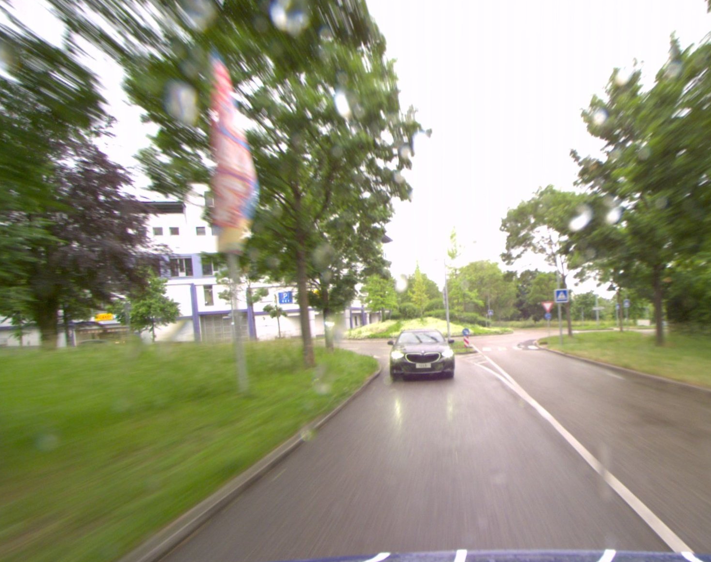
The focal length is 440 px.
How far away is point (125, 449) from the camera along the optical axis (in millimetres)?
6192

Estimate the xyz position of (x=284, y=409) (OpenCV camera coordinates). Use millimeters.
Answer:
(-1233, 2416, 8589)

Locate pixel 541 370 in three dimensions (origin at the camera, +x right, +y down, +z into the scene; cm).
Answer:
(622, 293, 1353)

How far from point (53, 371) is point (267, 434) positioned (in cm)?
689

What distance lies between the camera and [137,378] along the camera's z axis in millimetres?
10769

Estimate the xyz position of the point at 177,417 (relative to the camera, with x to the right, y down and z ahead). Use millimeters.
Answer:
(-2801, 2276, 7982)

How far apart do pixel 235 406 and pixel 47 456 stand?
118 inches

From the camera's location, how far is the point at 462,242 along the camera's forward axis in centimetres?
5257

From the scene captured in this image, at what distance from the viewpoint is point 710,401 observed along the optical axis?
22.1 ft

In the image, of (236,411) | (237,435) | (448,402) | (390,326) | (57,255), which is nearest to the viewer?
(237,435)

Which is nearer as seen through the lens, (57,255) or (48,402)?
(48,402)

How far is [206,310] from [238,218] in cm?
6140

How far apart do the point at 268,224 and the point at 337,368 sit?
6.09m

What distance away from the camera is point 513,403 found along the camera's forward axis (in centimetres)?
824

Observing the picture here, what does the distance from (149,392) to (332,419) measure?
131 inches

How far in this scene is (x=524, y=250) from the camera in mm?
32023

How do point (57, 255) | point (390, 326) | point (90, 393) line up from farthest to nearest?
point (390, 326) > point (57, 255) > point (90, 393)

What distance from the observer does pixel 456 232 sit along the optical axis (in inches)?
2070

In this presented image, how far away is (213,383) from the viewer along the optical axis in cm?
920

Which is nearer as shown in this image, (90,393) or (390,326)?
(90,393)

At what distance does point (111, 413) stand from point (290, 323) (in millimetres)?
59945

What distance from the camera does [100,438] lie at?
671cm

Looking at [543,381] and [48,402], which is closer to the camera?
[48,402]
